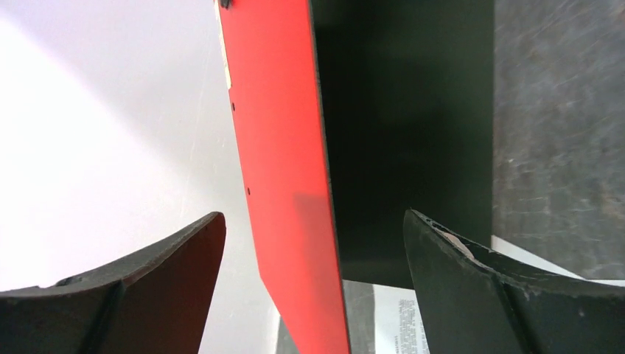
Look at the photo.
distance camera point (149, 61)
No need to be exact.
Answer:
Roughly 641 millimeters.
Which is the more faraway one, point (301, 52) or point (253, 180)?
Answer:
Point (253, 180).
distance point (82, 194) and point (253, 180)
No need to be exact.
Answer:
Roughly 476 millimeters.
Tell me whether point (242, 93) is closer to the camera than point (82, 194).
Answer:
Yes.
Check which of point (70, 152) and point (583, 237) is farther from the camera.
Answer:
Point (70, 152).
Tell me how far it is between point (242, 93) and point (583, 237). No need to be exact.
Answer:
Roughly 280 millimeters.
